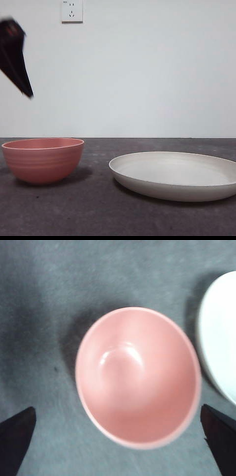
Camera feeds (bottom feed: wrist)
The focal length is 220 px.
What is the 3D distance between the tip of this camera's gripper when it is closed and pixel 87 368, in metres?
0.092

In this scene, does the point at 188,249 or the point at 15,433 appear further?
the point at 188,249

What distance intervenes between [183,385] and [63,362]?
0.123m

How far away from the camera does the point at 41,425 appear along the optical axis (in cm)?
20.9

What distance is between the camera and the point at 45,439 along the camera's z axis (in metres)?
0.208

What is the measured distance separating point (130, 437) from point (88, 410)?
44 millimetres

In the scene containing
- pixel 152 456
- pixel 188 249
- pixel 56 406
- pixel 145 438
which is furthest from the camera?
pixel 188 249

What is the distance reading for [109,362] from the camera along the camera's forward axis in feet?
0.775

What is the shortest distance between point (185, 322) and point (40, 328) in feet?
0.585

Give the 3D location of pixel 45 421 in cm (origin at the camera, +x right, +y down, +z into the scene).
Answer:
(-6.9, 6.0, 21.1)

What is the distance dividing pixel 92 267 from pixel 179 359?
14.2 cm

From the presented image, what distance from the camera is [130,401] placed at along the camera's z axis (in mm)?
235

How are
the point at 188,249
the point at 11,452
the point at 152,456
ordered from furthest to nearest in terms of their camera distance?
the point at 188,249 → the point at 152,456 → the point at 11,452

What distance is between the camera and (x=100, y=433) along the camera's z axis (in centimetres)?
22.8

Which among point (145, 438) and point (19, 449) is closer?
point (19, 449)

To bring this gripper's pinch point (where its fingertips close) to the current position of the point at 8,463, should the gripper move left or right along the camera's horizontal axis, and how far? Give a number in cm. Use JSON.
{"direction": "left", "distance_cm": 4.9}

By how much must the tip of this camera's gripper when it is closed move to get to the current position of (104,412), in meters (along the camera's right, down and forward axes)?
(-0.014, 0.021, 0.082)

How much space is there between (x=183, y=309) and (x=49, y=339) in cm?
17.5

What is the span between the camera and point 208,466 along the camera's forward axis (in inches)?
10.48

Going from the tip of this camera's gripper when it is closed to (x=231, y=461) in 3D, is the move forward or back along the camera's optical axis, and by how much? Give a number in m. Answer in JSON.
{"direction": "back", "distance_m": 0.029}

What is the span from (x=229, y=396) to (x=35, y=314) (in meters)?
0.240

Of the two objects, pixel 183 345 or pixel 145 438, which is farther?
pixel 183 345

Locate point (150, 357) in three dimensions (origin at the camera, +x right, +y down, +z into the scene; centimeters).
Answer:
(3.6, 0.0, 24.5)

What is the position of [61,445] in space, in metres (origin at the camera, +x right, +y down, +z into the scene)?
(-0.054, 0.083, 0.212)

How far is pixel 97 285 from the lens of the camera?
0.254m

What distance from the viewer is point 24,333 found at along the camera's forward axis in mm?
217

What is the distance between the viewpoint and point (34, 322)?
0.730 feet
